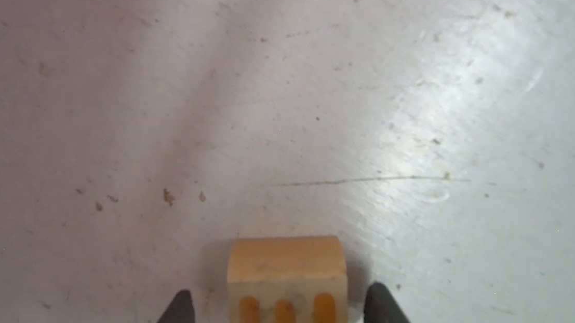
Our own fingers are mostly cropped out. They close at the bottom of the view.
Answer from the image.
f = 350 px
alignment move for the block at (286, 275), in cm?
Right by 0.5cm / up by 1.7cm.

